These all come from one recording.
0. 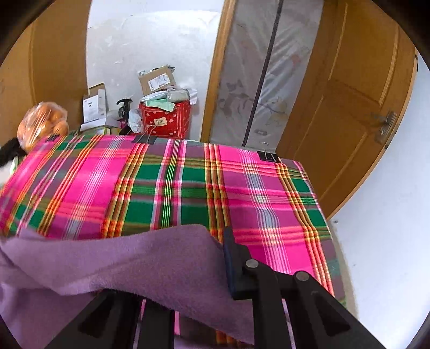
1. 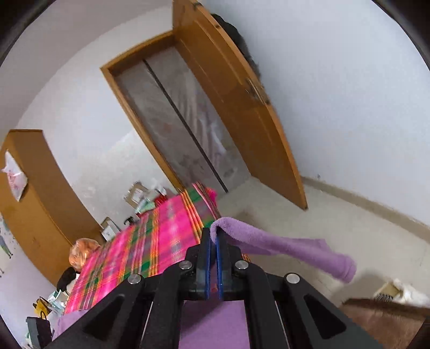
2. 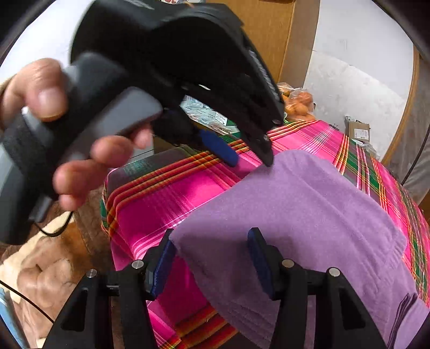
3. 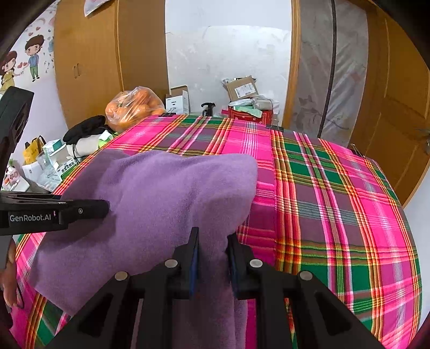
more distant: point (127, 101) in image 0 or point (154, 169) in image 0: Point (127, 101) in image 0.
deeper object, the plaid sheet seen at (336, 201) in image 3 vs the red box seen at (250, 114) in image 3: The red box.
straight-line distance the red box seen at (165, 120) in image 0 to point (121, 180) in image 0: 74.4 centimeters.
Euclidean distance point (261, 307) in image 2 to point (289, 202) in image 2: 9.7 centimeters.
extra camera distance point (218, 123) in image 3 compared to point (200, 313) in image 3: 33.0 centimeters.
